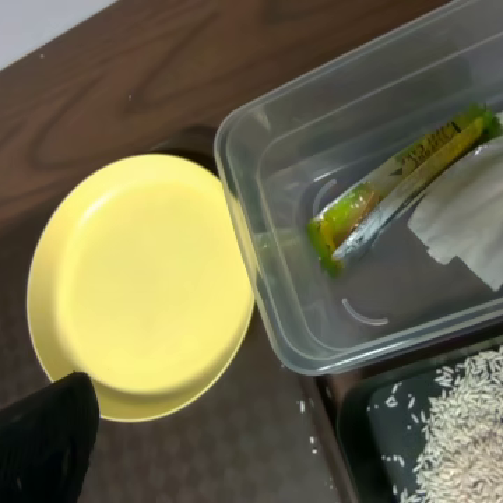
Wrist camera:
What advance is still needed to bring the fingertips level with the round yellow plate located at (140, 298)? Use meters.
0.214 meters
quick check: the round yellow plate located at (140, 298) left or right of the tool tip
Left
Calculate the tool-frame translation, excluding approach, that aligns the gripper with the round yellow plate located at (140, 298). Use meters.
Left: 0.125 meters, then down: 0.099 meters
